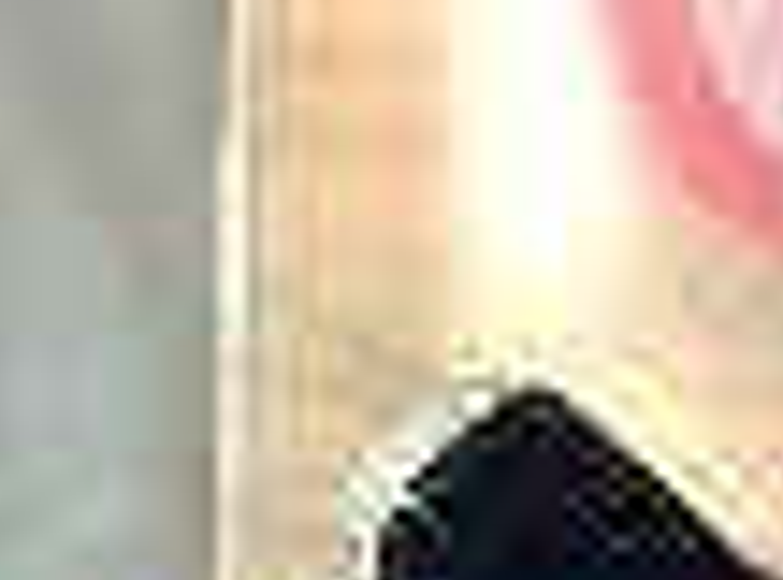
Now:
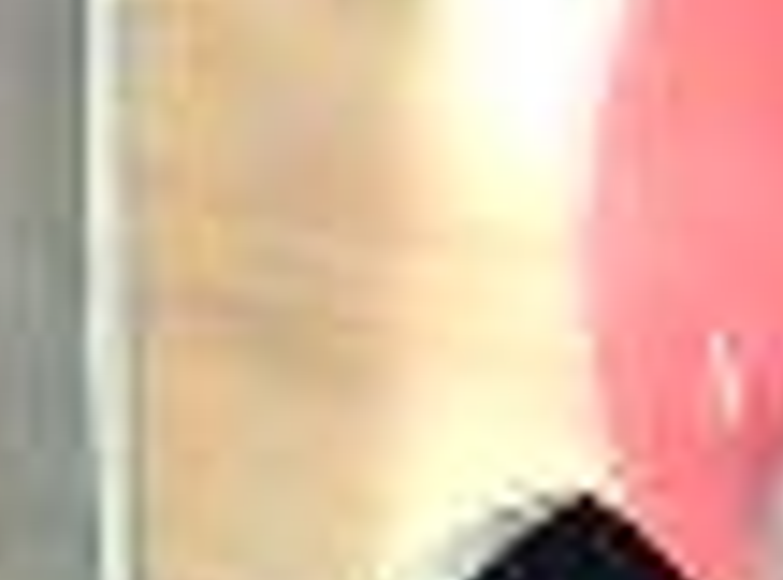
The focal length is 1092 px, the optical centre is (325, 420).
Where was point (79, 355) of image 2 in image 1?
[218, 169]
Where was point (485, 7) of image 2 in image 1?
out of view
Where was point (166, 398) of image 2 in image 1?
[279, 206]
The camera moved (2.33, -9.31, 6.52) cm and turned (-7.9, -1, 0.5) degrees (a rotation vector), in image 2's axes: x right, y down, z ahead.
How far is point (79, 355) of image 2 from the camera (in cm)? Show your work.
Same point in image 1: (218, 169)
Lens distortion: small
With the camera's turn undone = (218, 169) rotated by (7.9, 1, -0.5) degrees = (230, 6)
Disparity in y = 6 - 355 = -349 px
Pixels from centre = 6 - 420 = -414 px
Depth = (focal length · move down - pixels from centre · move ahead) / disparity = (1092 · (-9.31) - (-414) · 6.52) / (-349) = (-10166.52 - (-2699.28)) / (-349) = -7467.24 / (-349) = 21.4 cm
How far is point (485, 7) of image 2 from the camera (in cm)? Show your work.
Same point in image 1: out of view, so can't triangulate
Depth ≈ 16.2 cm
